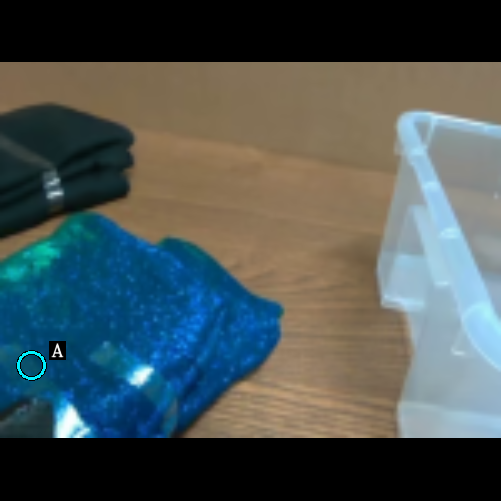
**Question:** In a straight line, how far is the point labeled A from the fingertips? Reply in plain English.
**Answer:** Distance from the claw tips to the point labeled A is estimated at 0.170 m.

